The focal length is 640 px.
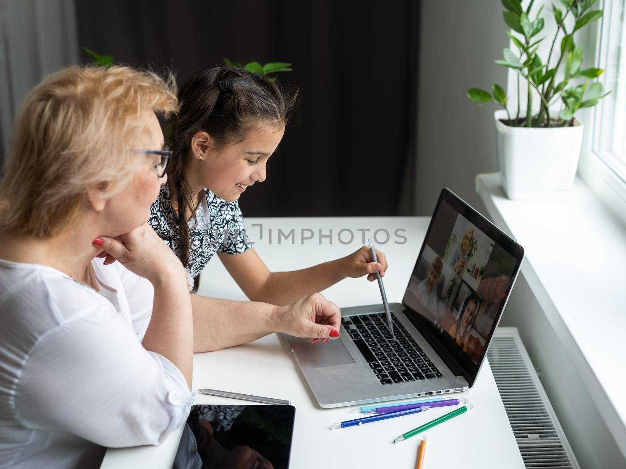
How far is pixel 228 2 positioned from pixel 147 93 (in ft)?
6.27

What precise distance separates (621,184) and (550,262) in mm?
301

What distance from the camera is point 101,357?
731mm

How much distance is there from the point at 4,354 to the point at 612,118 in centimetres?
141

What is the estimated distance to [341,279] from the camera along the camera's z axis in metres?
1.26

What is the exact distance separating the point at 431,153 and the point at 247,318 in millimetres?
1718

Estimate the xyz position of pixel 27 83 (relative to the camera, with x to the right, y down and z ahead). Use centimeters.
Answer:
(-118, -62, 260)

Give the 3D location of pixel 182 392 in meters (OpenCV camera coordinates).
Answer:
(-0.17, 0.21, 0.84)

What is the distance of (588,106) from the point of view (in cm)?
139

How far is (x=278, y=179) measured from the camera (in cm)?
285

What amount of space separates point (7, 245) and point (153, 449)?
0.32m

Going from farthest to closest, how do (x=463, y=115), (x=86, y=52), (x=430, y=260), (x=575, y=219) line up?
(x=86, y=52), (x=463, y=115), (x=575, y=219), (x=430, y=260)

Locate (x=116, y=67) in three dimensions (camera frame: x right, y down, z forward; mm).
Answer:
(-265, -225, 854)

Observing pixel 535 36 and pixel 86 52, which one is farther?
pixel 86 52

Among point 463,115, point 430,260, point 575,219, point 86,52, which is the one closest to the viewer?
point 430,260

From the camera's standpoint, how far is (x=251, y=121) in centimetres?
121

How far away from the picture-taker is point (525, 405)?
3.84ft

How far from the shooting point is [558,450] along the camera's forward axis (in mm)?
1067

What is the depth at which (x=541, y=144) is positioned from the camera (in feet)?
4.69

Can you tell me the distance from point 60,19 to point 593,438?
7.96 ft

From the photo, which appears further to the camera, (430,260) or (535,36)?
(535,36)

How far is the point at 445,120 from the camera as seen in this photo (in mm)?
2402

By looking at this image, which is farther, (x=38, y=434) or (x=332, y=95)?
(x=332, y=95)
